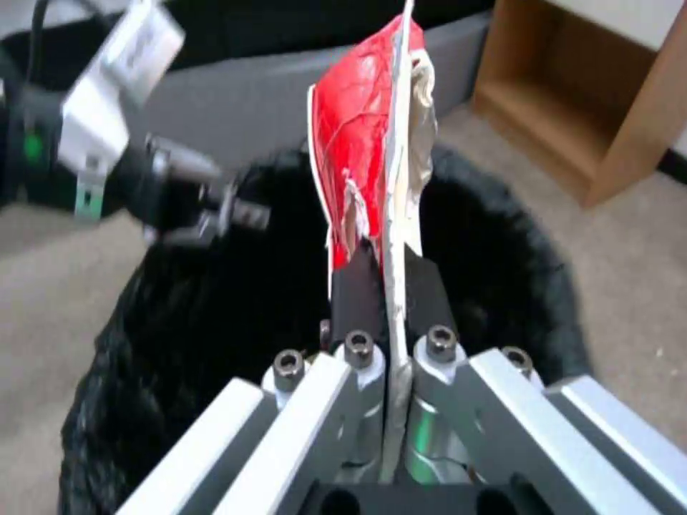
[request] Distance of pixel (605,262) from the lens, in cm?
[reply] around 72.4 centimeters
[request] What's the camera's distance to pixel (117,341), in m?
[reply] around 0.213 meters
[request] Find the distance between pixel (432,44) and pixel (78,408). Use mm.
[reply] around 901 millimeters
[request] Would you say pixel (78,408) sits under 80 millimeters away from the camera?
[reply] no
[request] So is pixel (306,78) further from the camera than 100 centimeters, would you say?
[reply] no
